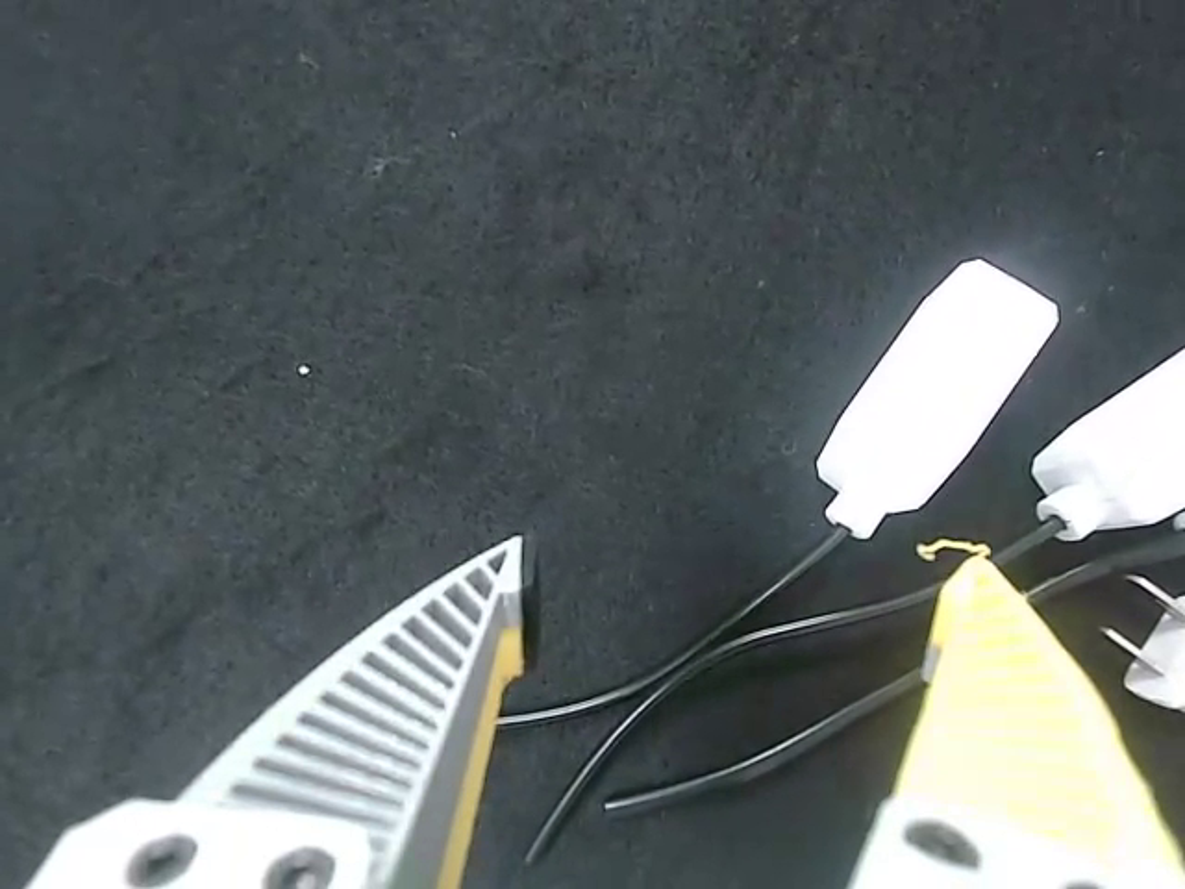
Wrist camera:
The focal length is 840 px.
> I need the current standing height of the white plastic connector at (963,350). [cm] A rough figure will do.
3
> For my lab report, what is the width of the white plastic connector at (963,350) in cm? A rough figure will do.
2
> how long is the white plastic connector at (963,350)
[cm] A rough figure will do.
6
